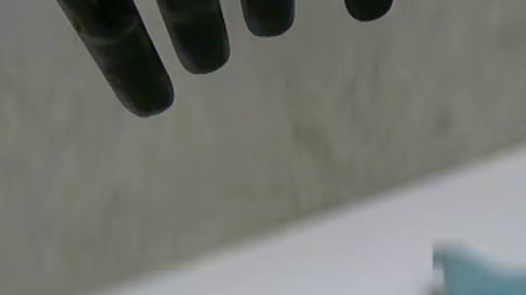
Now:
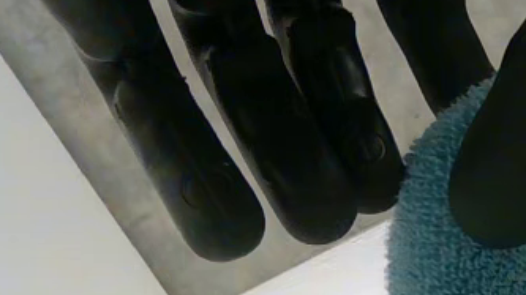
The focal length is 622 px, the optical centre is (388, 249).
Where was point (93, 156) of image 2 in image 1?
out of view
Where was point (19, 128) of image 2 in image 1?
out of view
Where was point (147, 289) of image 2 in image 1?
out of view
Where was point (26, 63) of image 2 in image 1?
out of view
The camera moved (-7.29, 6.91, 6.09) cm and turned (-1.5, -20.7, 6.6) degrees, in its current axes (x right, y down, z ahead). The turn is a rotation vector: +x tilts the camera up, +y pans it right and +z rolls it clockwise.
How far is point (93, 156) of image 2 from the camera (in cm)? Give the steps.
Same point in image 1: out of view, so can't triangulate
Depth by eye ≈ 68.3 cm
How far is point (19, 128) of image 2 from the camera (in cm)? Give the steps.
Same point in image 1: out of view, so can't triangulate
Depth by eye ≈ 60.4 cm
